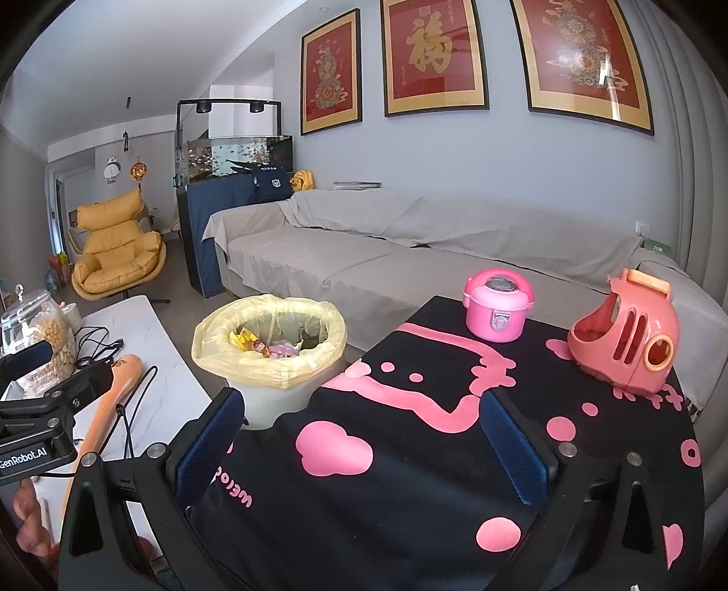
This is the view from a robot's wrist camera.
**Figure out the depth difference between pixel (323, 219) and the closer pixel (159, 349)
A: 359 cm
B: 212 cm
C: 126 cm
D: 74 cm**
C: 126 cm

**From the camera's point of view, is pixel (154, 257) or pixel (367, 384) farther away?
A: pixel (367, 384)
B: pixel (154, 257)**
B: pixel (154, 257)

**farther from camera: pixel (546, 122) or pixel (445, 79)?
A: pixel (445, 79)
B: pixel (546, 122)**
A: pixel (445, 79)

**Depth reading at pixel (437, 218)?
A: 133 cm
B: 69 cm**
A: 133 cm

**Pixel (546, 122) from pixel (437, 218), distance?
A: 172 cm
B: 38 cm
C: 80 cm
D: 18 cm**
C: 80 cm

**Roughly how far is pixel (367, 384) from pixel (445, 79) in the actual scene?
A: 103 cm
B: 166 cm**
B: 166 cm

